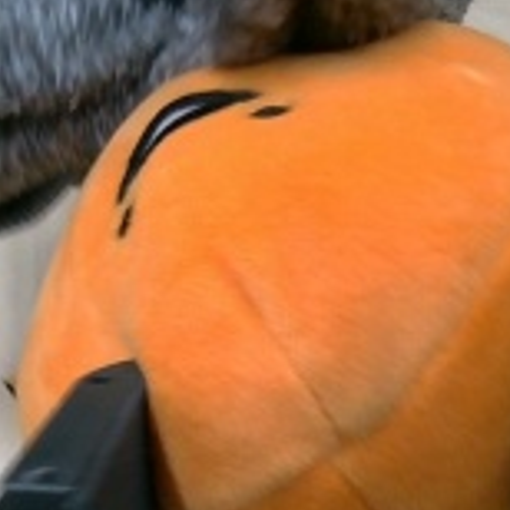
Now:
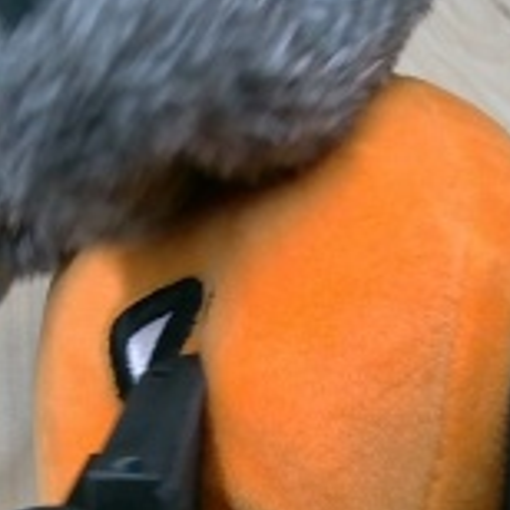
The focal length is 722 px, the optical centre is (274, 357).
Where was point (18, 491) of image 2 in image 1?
[17, 396]
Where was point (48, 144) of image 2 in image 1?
moved
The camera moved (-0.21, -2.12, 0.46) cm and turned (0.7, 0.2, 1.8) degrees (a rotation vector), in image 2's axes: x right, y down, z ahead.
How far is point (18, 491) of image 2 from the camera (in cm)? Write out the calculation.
In image 1: (17, 396)
Lens distortion: small
Corrected for the turn = (17, 396) rotated by (-0.7, -0.2, -1.8) degrees = (15, 413)
Parallax in y = 413 - 491 = -78 px
Pixels from centre = 413 - 357 = 56 px
Depth = (focal length × move down - pixels from centre × move ahead) / parallax = (722 × (-2.12) - 56 × 0.46) / (-78) = (-1530.64 - 25.76) / (-78) = -1556.4 / (-78) = 20.0 cm
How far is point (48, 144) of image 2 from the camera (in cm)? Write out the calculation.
In image 1: it moved, so can't triangulate
Depth by eye ≈ 10.5 cm
